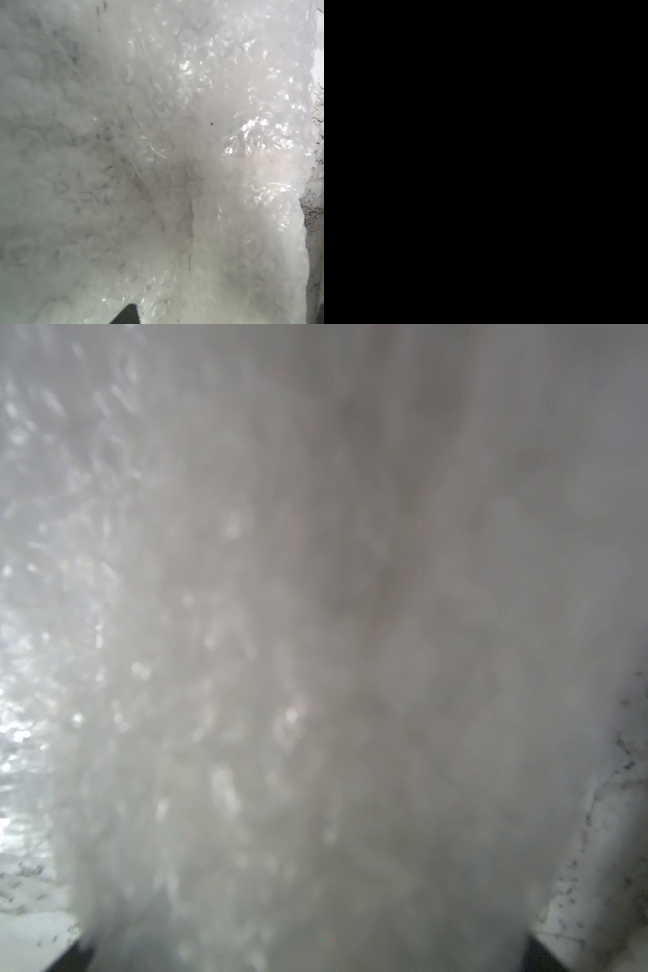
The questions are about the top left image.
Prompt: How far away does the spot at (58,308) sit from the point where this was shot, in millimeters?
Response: 119mm

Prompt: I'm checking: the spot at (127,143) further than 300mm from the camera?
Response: No

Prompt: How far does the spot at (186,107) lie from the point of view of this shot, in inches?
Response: 5.5in

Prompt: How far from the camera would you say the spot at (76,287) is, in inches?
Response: 4.8in

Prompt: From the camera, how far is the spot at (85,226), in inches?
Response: 4.8in

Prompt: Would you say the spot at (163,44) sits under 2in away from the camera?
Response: No

